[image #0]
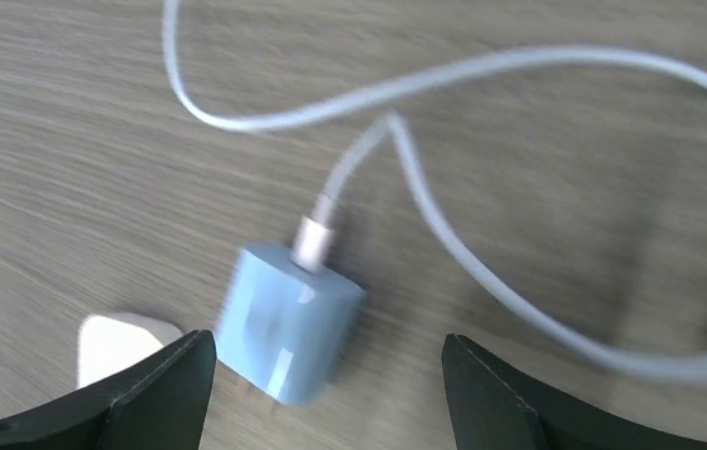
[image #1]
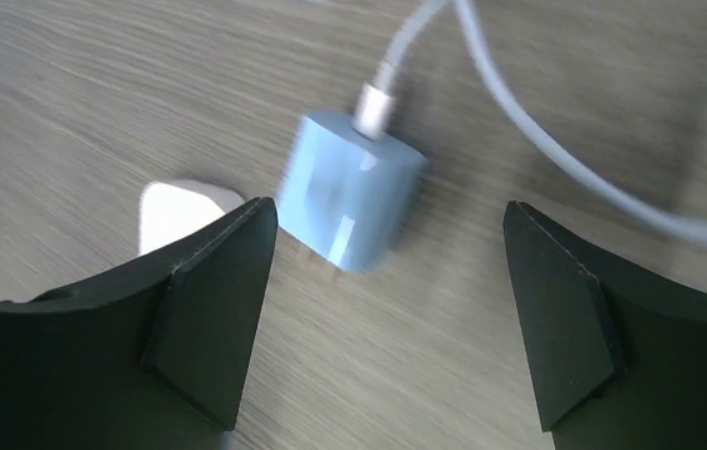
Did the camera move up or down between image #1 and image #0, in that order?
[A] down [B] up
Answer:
B
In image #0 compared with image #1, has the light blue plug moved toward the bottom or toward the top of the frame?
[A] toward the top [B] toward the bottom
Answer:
B
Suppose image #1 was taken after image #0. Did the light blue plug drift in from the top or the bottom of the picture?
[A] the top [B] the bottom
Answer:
B
